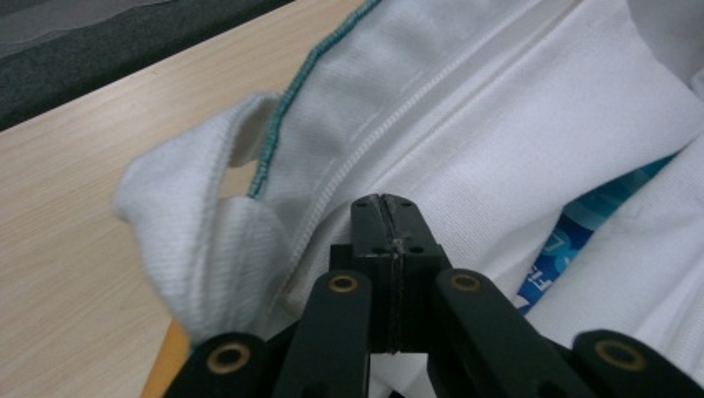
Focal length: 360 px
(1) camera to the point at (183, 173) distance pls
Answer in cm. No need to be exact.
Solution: ~8 cm
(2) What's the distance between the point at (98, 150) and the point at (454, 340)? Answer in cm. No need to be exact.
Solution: ~29 cm
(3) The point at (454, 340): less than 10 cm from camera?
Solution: yep
